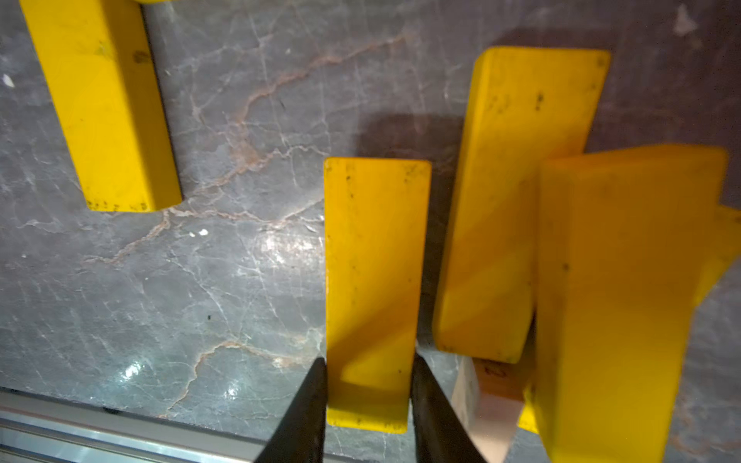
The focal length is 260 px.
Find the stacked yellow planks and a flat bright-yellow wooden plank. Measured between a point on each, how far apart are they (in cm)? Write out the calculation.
Stacked yellow planks: pixel (509, 209), depth ≈ 7.5 cm
Flat bright-yellow wooden plank: pixel (371, 280), depth ≈ 8.1 cm
Difference in the image plane ≈ 4.5 cm
Depth difference = 8.1 - 7.5 = 0.6 cm
Straight-line distance = √(difference in the image plane² + depth difference²) = √(4.5² + 0.6²) = 4.5 cm
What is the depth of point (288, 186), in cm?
10.1
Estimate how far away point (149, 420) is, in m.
0.168
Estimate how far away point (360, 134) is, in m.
0.091
